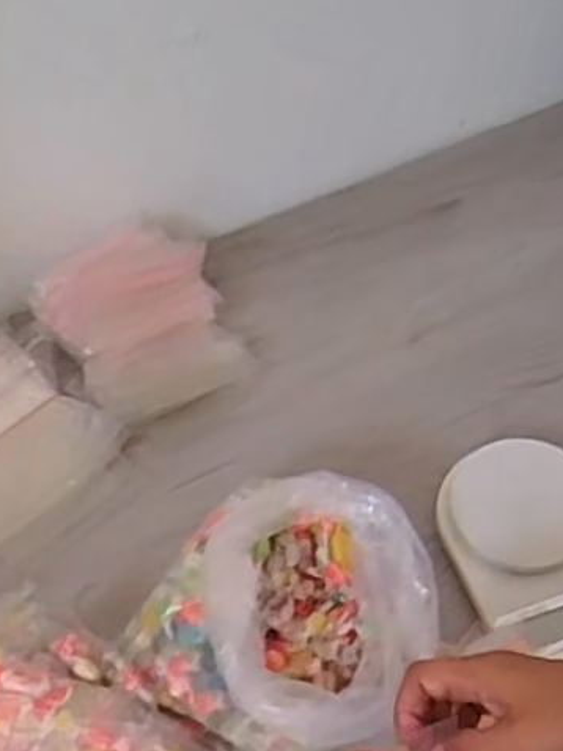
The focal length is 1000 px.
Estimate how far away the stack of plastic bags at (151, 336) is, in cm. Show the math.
Edge pixels: (102, 241), (179, 407)
Physical span ≈ 15.5 cm
Span in the image = √((179 - 102)² + (407 - 241)²) = 183 px
Distance from the camera = focal length × physical span / span in the image = 1000 × 15.5 / 183 = 84.7 cm
